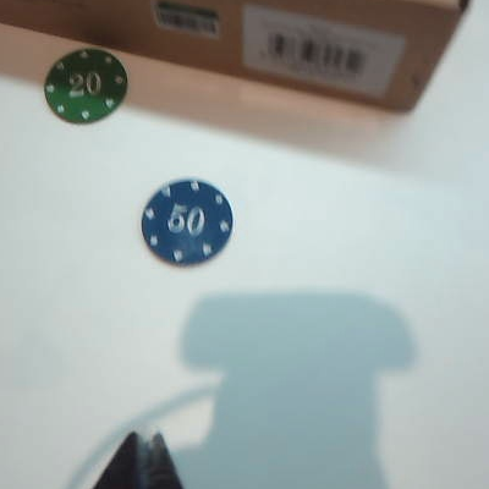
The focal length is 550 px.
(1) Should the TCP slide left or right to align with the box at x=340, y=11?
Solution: right
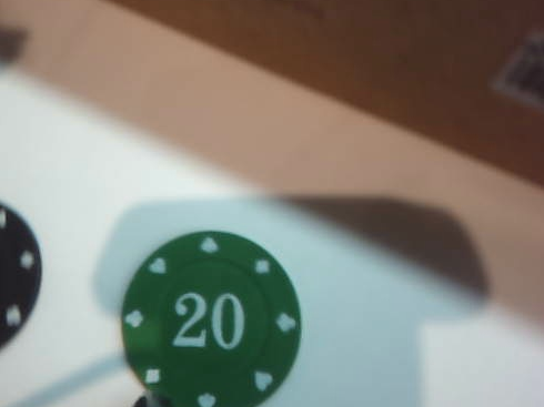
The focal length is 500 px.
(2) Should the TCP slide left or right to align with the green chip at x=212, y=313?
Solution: right
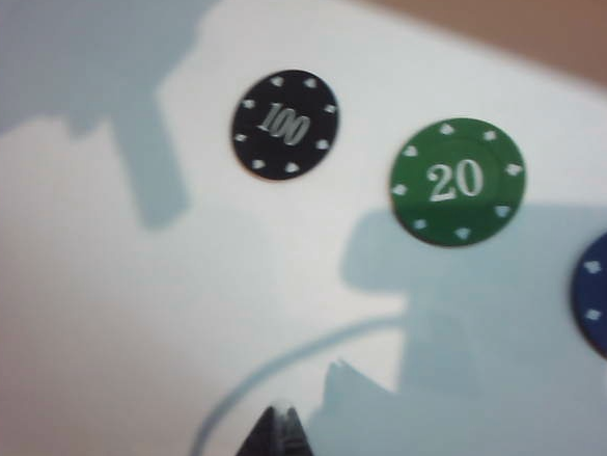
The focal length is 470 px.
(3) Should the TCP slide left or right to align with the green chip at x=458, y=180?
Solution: right
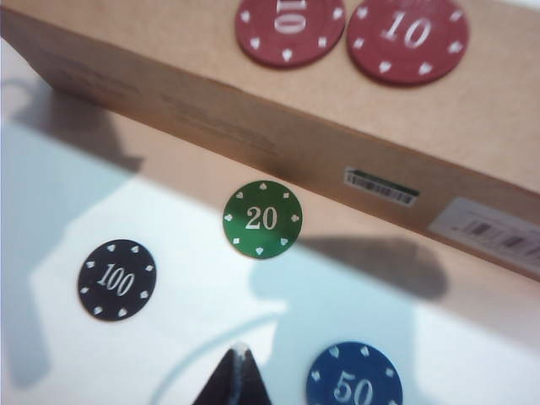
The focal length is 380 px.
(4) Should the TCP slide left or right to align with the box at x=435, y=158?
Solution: right
